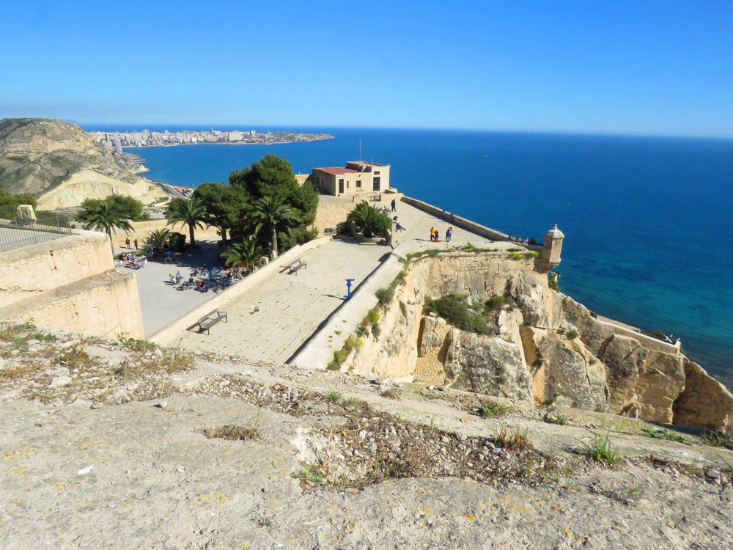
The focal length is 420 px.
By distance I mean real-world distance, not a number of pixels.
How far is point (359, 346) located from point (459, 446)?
6.86 meters

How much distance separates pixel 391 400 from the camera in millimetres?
5910

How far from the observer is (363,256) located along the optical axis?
742 inches

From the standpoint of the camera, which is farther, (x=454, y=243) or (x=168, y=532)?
(x=454, y=243)

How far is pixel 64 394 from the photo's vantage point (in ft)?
15.4

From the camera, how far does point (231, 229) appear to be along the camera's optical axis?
24641mm

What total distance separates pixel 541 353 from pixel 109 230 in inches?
919

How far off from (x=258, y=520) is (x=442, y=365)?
13879 mm

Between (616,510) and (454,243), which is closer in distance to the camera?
(616,510)

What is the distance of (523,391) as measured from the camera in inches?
640

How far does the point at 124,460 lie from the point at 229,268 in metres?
18.5

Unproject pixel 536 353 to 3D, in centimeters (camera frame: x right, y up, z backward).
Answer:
(770, -354, -1884)

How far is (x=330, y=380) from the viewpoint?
7.07 m

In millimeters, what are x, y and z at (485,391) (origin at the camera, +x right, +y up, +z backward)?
(4523, -4439, -15773)

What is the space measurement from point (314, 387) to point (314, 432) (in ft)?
5.72

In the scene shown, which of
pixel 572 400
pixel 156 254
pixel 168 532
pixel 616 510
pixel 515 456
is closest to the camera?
pixel 168 532

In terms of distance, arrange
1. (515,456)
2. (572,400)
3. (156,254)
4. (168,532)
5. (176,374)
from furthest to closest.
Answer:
(156,254) > (572,400) > (176,374) > (515,456) > (168,532)

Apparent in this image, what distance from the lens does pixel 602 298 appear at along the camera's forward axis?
115 ft

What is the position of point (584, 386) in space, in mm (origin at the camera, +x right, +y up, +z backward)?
(10031, -5108, -19109)

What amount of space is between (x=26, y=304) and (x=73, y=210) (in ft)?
153

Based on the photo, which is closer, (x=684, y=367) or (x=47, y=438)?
(x=47, y=438)

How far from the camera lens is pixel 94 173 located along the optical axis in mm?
73062

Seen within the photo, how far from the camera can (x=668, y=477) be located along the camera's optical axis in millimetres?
4035
